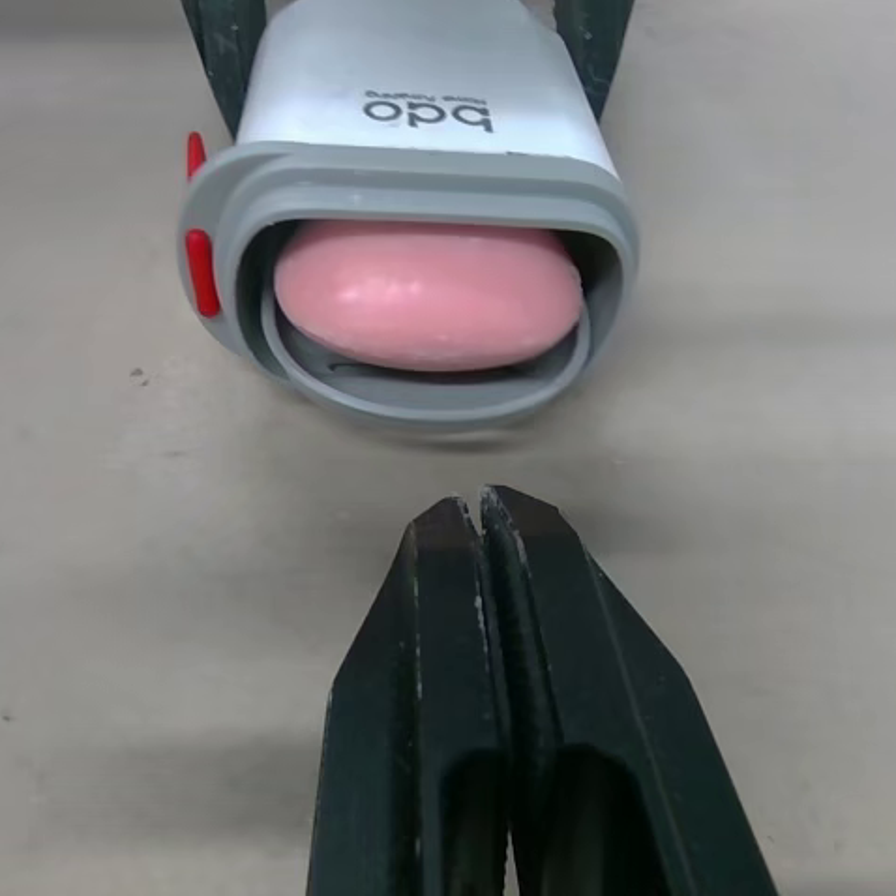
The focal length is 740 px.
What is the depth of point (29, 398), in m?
0.140
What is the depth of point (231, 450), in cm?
13.7
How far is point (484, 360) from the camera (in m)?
0.117
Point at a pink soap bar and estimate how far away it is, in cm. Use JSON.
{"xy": [396, 295], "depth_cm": 11.2}
